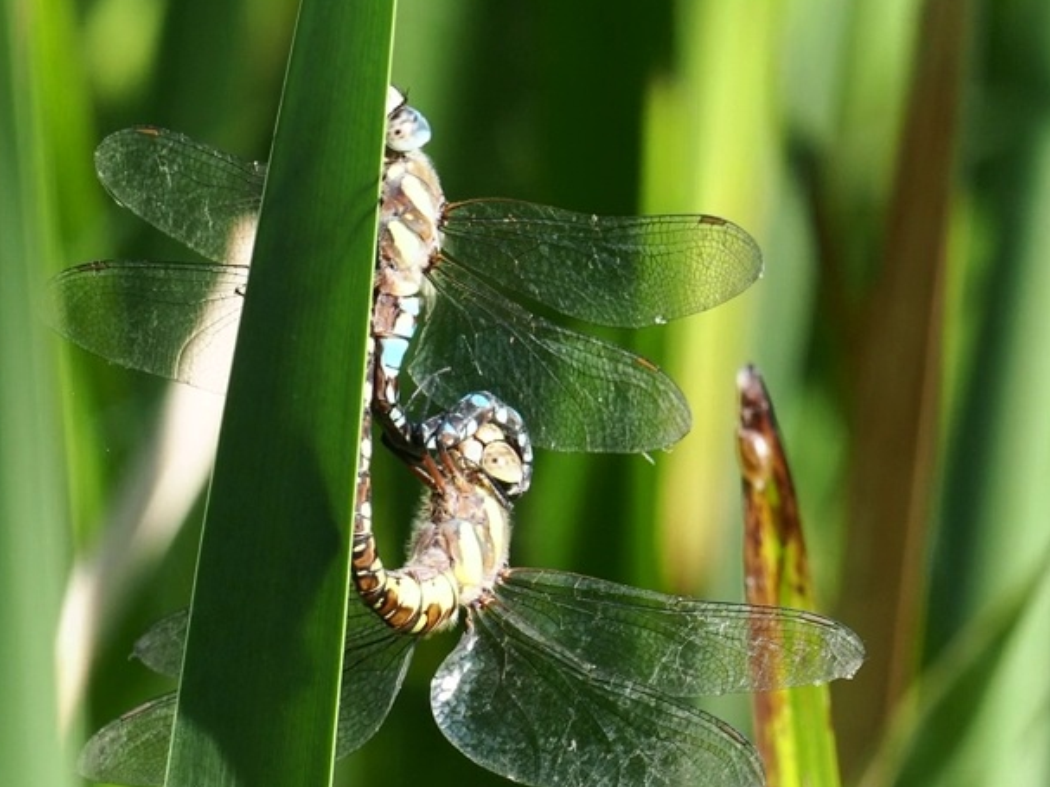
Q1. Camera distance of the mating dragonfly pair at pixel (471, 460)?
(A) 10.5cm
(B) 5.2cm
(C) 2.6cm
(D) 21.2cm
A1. (D) 21.2cm

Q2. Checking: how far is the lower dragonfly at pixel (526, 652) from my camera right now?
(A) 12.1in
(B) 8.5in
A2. (B) 8.5in

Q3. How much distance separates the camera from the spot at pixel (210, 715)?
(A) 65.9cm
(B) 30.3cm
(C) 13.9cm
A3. (C) 13.9cm

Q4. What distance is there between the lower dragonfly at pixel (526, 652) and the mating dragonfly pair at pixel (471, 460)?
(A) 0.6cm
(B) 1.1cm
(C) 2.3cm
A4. (C) 2.3cm

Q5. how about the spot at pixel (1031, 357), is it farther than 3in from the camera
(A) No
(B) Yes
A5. (B) Yes

